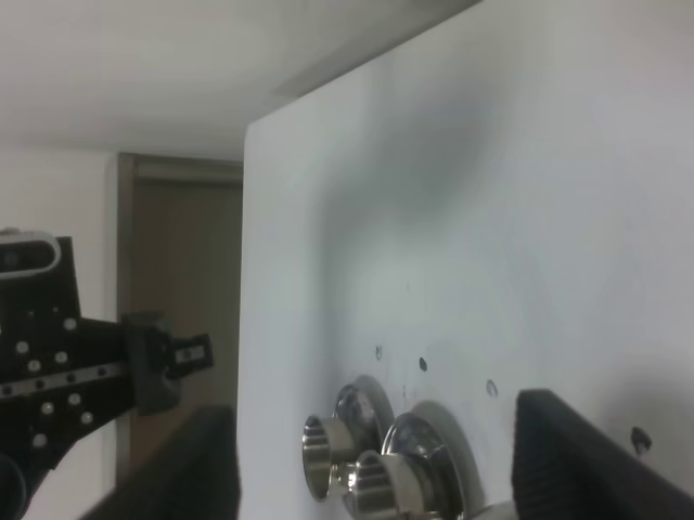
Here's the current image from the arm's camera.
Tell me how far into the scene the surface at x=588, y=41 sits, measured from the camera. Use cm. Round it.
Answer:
approximately 28 cm
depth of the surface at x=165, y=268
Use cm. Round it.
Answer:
approximately 95 cm
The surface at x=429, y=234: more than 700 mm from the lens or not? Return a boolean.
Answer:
false
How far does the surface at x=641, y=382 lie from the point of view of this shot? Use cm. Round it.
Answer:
approximately 25 cm
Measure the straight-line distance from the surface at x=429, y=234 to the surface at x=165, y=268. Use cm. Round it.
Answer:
approximately 63 cm
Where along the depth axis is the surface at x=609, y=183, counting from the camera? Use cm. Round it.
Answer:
approximately 27 cm
